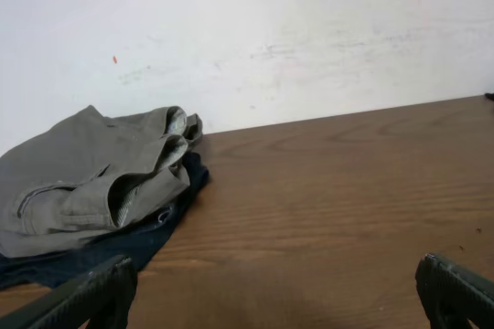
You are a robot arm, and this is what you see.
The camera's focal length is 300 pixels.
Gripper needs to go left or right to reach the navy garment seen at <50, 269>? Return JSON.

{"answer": "left"}

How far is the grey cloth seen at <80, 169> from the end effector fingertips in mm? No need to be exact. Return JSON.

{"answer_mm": 400}

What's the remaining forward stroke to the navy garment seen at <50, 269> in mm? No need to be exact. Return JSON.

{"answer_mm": 153}

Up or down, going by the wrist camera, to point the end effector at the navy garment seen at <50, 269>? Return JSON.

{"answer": "down"}

